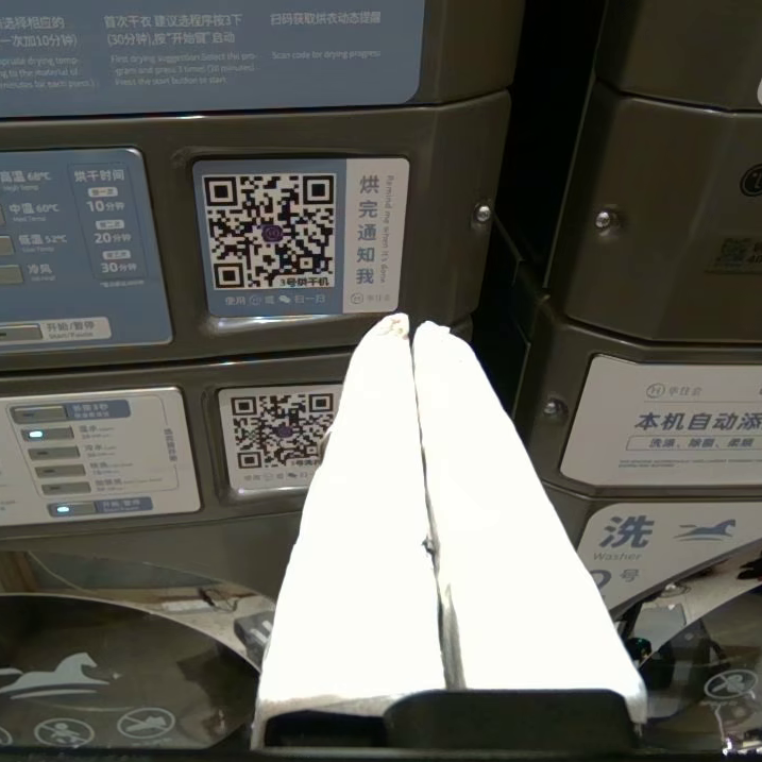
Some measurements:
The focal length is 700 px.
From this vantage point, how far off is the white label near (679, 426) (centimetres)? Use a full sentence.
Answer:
The camera depth at the white label near (679, 426) is 44.4 centimetres.
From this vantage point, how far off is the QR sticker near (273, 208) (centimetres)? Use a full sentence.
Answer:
The camera depth at the QR sticker near (273, 208) is 33.1 centimetres.
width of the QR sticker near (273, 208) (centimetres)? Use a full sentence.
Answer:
Side to side, the width of the QR sticker near (273, 208) is about 6.3 centimetres.
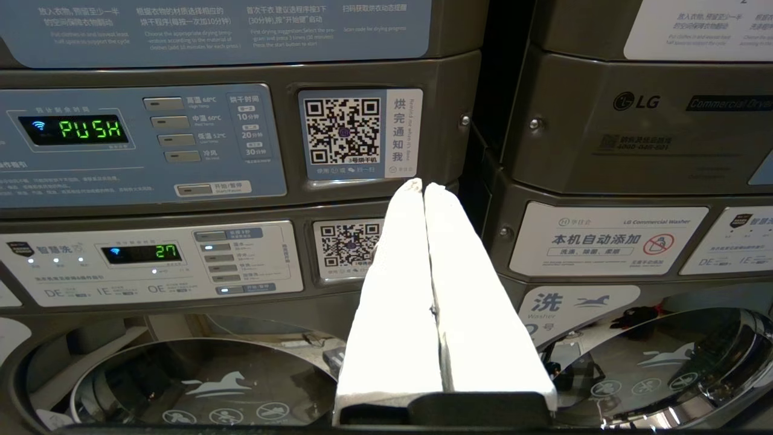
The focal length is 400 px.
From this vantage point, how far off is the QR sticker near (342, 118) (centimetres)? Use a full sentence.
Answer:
The camera depth at the QR sticker near (342, 118) is 32.7 centimetres.
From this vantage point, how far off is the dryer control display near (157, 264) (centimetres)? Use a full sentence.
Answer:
The camera depth at the dryer control display near (157, 264) is 40.5 centimetres.
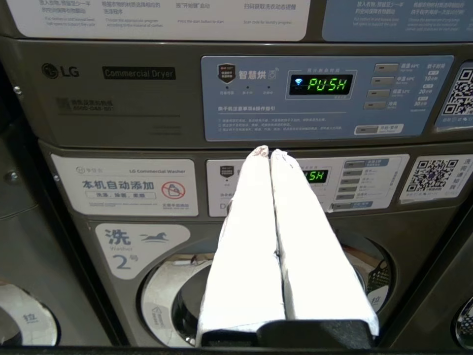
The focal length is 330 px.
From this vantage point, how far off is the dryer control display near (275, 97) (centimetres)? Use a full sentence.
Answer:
The camera depth at the dryer control display near (275, 97) is 37.1 centimetres.
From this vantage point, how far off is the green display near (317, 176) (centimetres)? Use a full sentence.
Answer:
The camera depth at the green display near (317, 176) is 45.4 centimetres.
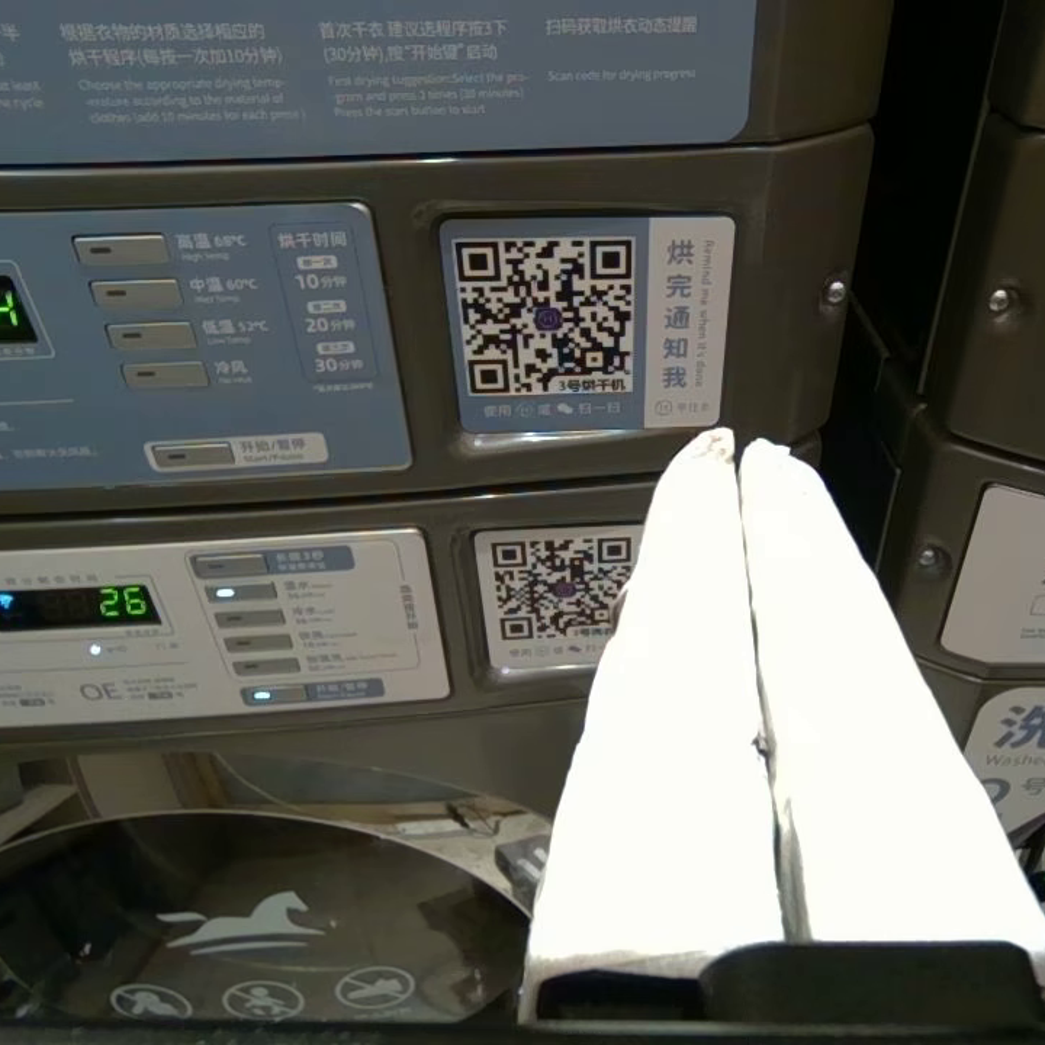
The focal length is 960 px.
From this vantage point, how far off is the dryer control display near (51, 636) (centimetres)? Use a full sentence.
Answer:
The camera depth at the dryer control display near (51, 636) is 40.9 centimetres.
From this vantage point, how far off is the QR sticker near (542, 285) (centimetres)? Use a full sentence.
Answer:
The camera depth at the QR sticker near (542, 285) is 33.1 centimetres.
